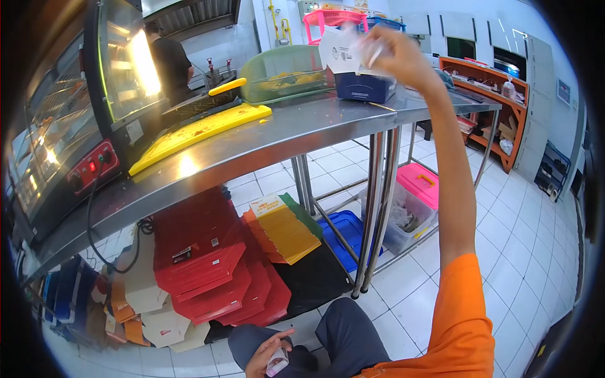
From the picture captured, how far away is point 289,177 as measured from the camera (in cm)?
182.7

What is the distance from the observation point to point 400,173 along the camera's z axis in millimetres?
1131

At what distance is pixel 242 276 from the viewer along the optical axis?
50.4 centimetres

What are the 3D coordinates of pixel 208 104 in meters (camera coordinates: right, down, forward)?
(-0.279, -0.269, 0.485)

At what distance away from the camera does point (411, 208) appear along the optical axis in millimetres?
1035

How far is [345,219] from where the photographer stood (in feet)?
4.124

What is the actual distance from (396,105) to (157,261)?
29.14 inches

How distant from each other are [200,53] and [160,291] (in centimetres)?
263.2

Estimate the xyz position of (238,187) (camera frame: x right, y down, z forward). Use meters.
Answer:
(-0.590, -0.054, 1.741)

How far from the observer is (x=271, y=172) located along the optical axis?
1.865 metres

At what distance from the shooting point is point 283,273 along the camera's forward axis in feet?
2.801

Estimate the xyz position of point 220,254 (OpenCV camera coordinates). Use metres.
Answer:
(-0.200, 0.148, 0.429)

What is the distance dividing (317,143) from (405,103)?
265mm

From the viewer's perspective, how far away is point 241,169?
0.837 ft

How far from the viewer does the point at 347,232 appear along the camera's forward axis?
1.209 meters
